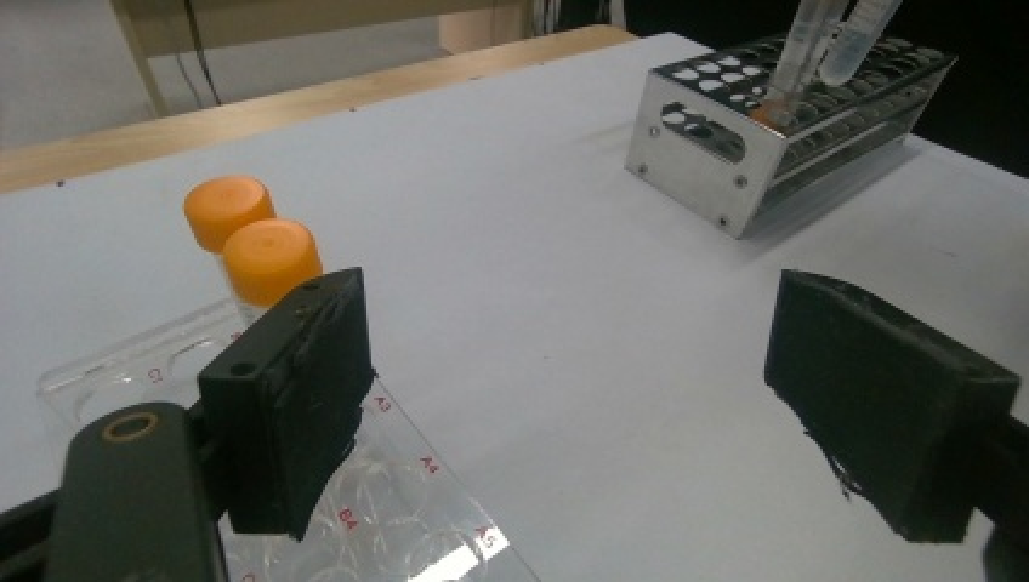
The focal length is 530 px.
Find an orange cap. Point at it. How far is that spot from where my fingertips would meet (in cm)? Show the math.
Where the fingertips would meet: at (560, 300), depth ≈ 11.2 cm
Orange cap: at (226, 202), depth ≈ 13.5 cm
Forward = object depth - fingertip depth = 13.5 - 11.2 = 2.3 cm
Right of the fingertips ≈ -8.4 cm
Down from the fingertips ≈ -2.5 cm
Total distance = sqrt(forward^2 + right^2 + down^2) = sqrt(2.3^2 + (-8.4)^2 + (-2.5)^2) = 9.1 cm
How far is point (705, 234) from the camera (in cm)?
34.0
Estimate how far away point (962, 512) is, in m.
0.069
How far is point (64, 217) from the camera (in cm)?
30.9
